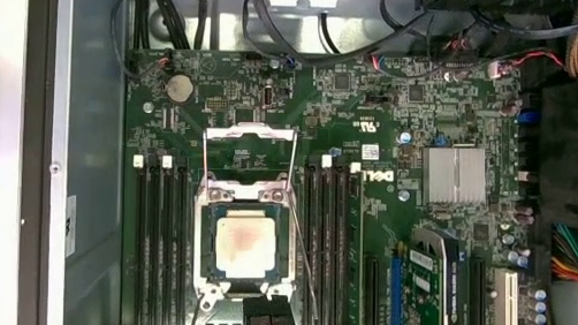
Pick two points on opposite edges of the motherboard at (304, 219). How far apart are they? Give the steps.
Physical size ≈ 31.0 cm
Edge pixels: (122, 213), (528, 227)
Size in pixels = sqrt((528 - 122)^2 + (227 - 213)^2) = 406 px
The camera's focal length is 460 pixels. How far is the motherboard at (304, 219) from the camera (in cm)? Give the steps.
Depth = focal length * physical size / size in pixels = 460 * 31.0 / 406 = 35.1 cm
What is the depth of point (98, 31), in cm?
27.3
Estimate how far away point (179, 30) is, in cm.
35.7
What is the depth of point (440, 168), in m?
0.342
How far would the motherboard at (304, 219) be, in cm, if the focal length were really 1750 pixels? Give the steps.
Depth = focal length * physical size / size in pixels = 1750 * 31.0 / 406 = 133.6 cm
